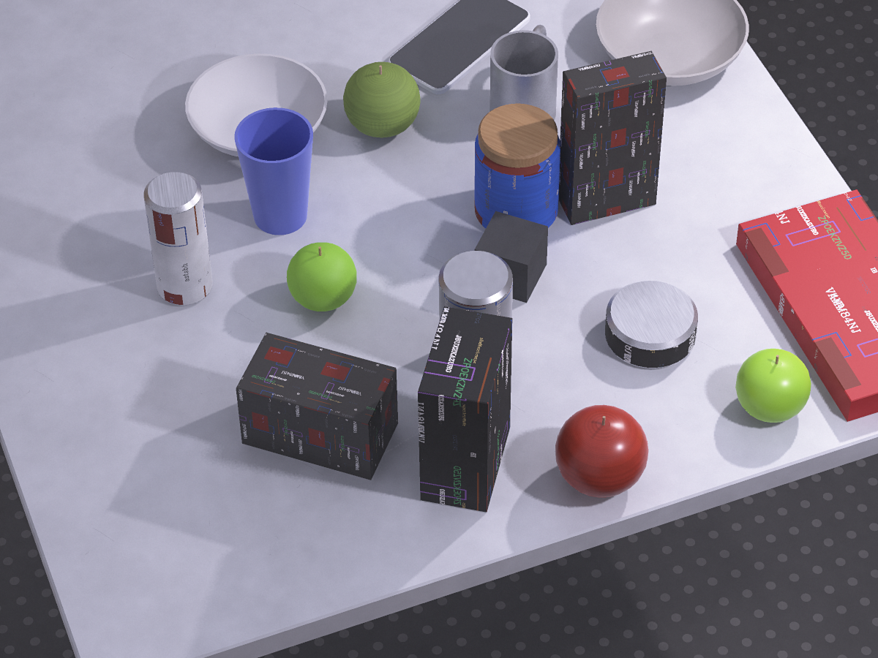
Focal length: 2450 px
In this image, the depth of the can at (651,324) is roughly 2.3 metres.
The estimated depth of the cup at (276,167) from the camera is 2.3 metres.
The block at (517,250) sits 2.3 metres from the camera.
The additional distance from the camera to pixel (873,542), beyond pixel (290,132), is 0.6 metres.
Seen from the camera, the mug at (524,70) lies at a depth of 2.5 metres.
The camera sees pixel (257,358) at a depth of 2.2 metres.
